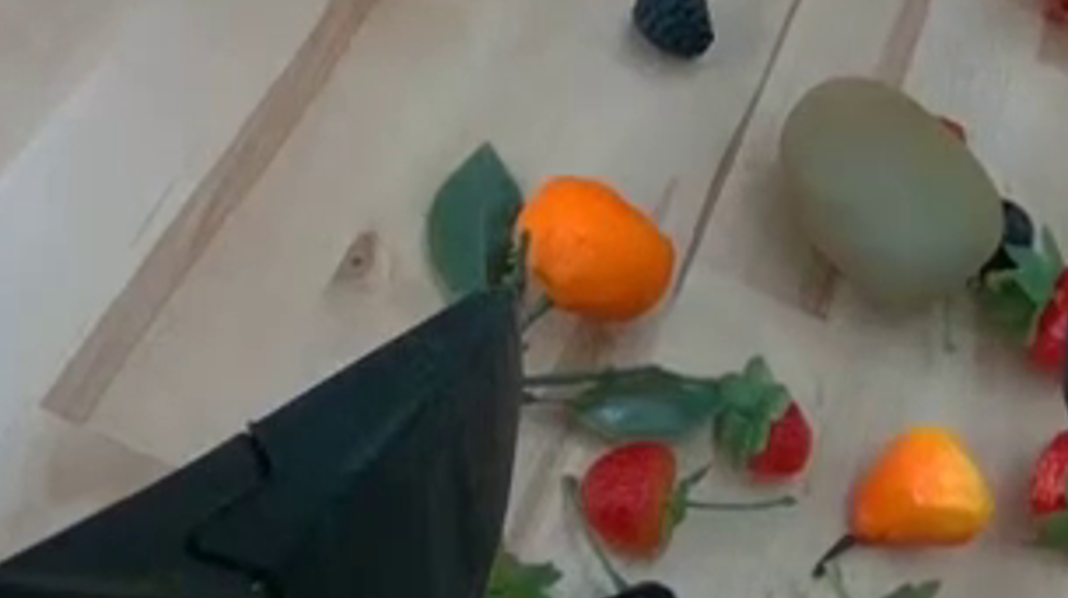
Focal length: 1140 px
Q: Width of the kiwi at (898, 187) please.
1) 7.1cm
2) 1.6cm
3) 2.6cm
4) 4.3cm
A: 1)
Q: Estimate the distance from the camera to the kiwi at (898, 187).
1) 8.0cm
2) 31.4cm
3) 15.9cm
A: 2)
